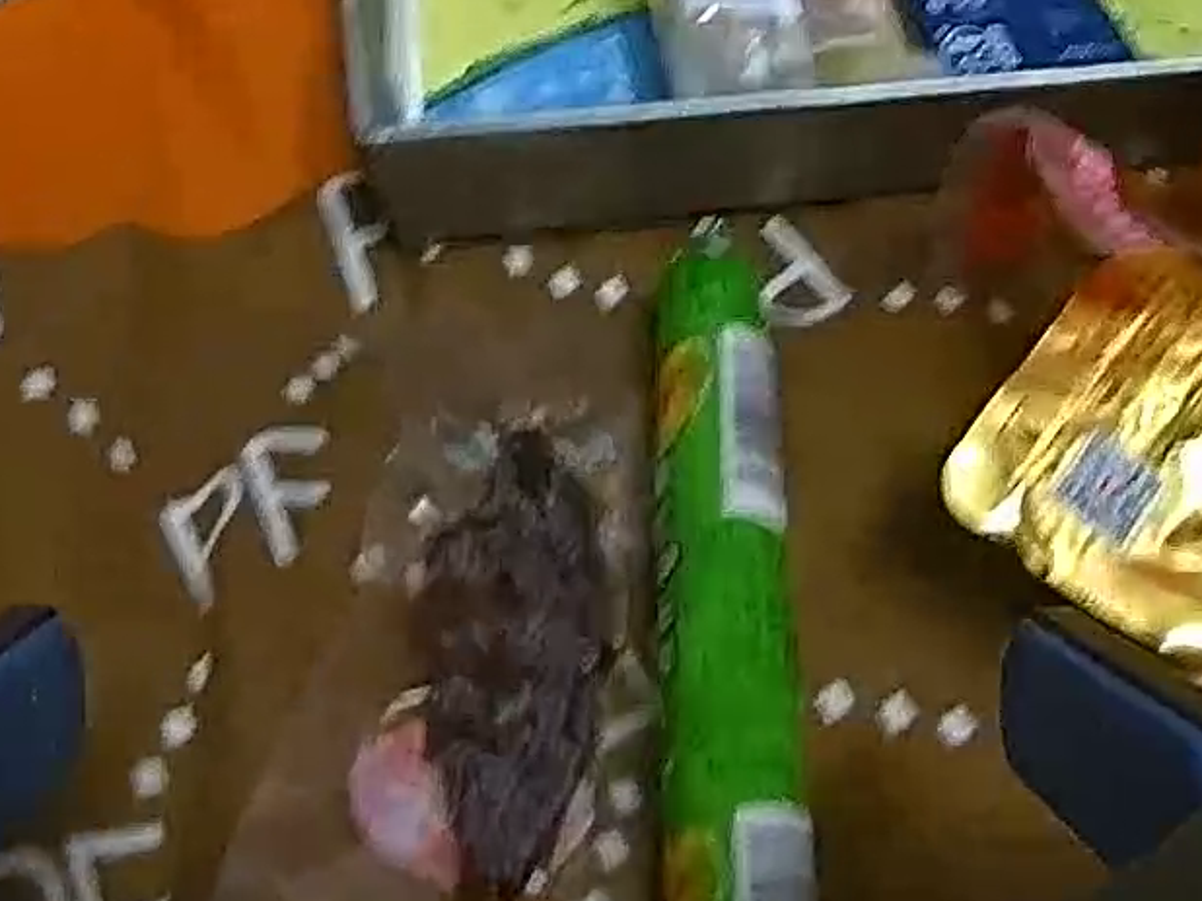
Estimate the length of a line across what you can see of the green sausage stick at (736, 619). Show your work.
True size ~ 1.8 cm
Edges: (656, 622), (794, 618)
Size in pixels = sqrt((794 - 656)**2 + (622 - 618)**2) = 138 px
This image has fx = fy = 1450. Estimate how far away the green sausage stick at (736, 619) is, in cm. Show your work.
Distance = focal length * true size / size in pixels = 1450 * 1.8 / 138 = 18.9 cm
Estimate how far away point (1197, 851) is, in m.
0.075
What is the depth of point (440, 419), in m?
0.229
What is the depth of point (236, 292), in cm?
25.3
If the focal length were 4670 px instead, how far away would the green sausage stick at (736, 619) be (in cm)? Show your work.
Distance = focal length * true size / size in pixels = 4670 * 1.8 / 138 = 60.9 cm
